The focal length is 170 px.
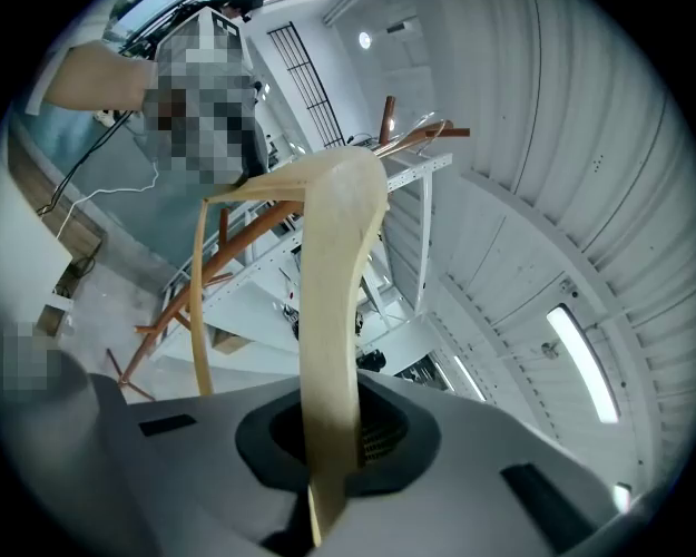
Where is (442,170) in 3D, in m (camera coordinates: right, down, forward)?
(1.063, -1.210, 1.567)

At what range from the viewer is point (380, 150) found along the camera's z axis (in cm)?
27.8

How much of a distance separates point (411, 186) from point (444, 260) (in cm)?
232.4

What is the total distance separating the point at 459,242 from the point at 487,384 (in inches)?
142.46

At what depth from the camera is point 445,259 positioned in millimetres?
2607

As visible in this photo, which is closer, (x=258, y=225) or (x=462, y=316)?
(x=258, y=225)

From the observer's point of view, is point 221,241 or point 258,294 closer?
point 221,241

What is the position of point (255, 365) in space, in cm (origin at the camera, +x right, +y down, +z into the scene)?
(-87.5, 82.7, 135.6)

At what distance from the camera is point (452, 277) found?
106.03 inches

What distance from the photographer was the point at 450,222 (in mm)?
2013

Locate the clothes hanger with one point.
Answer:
(335, 283)

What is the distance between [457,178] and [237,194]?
81.84 inches

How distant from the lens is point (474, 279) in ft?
6.95

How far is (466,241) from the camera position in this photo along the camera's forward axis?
193.1cm

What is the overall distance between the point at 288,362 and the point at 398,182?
82.79 inches

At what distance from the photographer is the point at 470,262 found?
2051 millimetres

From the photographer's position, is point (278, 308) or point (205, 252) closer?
point (205, 252)

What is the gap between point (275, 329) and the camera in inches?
48.78
